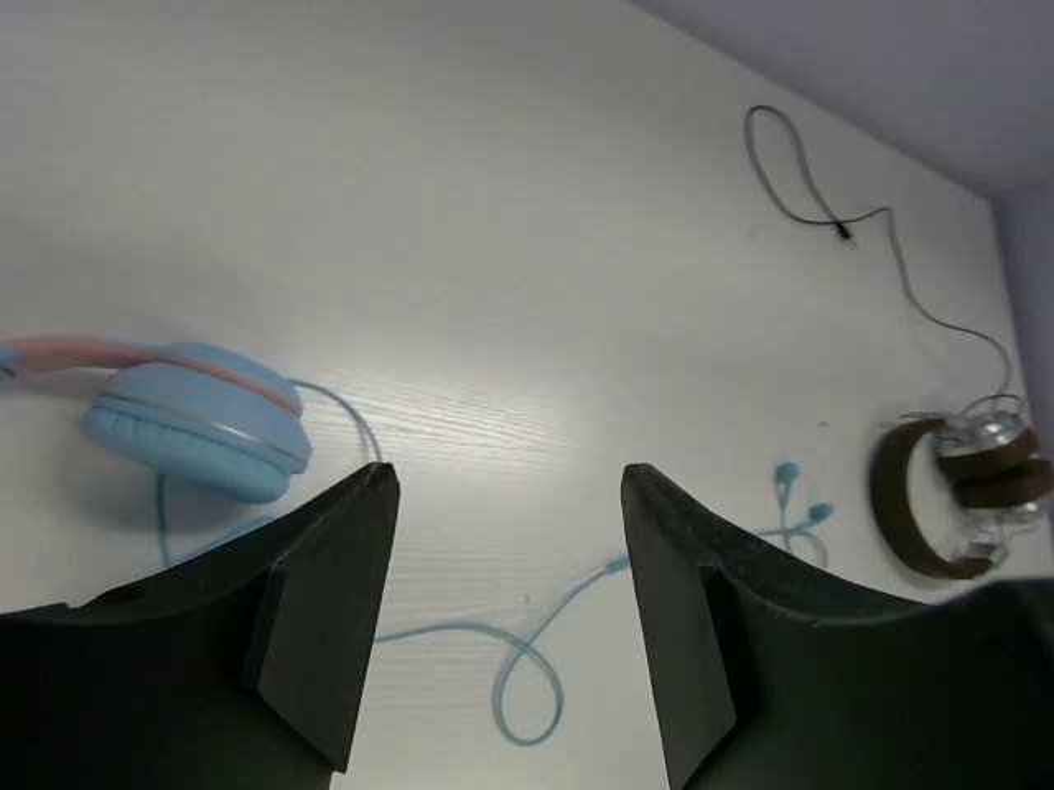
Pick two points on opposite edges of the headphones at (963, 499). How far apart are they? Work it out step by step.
Actual size ≈ 14.8 cm
Endpoints: (954, 414), (971, 576)
Size in the image = sqrt((971 - 954)^2 + (576 - 414)^2) = 163 px
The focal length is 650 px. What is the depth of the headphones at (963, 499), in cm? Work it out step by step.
Distance from the camera = focal length * actual size / size in the image = 650 * 14.8 / 163 = 59.0 cm
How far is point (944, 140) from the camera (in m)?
0.727
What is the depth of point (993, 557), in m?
0.582
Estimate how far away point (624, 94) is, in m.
0.531
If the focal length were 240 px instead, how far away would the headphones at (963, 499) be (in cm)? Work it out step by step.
Distance from the camera = focal length * actual size / size in the image = 240 * 14.8 / 163 = 21.8 cm
